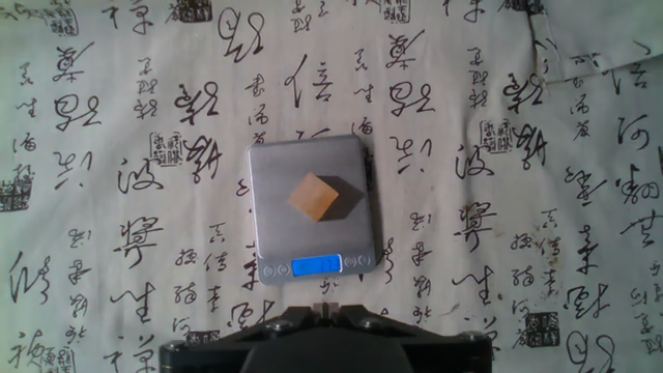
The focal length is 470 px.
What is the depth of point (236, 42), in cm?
43.4
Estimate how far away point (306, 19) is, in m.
0.437
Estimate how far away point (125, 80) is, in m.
0.426
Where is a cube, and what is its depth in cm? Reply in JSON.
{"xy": [315, 197], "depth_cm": 38.2}
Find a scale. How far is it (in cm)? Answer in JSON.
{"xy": [271, 181], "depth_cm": 41.4}
